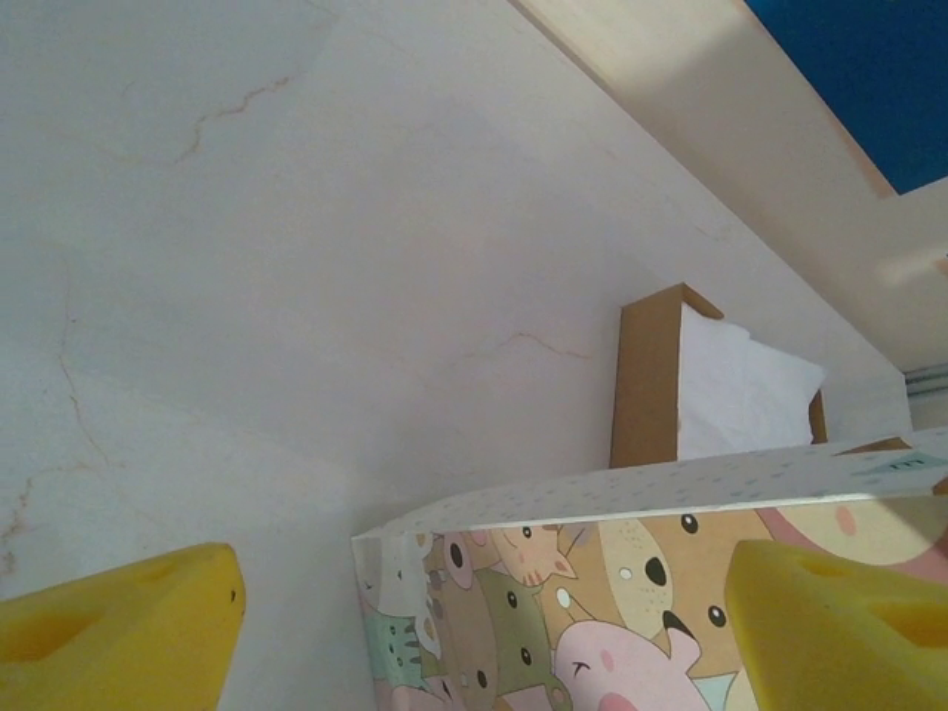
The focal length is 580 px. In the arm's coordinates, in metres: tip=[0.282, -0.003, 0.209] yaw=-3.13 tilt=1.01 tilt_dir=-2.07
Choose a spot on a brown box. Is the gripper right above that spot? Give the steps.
Brown box: pixel (649, 334)
Spot straight below the gripper: (192, 581)
Error right in the image ~ 0.281 m
Error up in the image ~ 0.172 m
Image right, in the arm's axes = (cos(yaw), sin(yaw)) = (cos(-3.13), sin(-3.13)) = (-1.000, -0.012)
Image up, in the arm's axes = (-sin(yaw), cos(yaw)) = (0.012, -1.000)
Move = error right * image right + error up * image up = 0.281 * (-1.000, -0.012) + 0.172 * (0.012, -1.000) = (-0.279, -0.175) m
Target = tip + move = (0.282, -0.003) + (-0.279, -0.175) = (0.003, -0.178) m
Length of the move = sqrt((-0.279)**2 + (-0.175)**2) = 0.329 m
Lined up (within 0.02 m)? 0.329 >= 0.02, so no
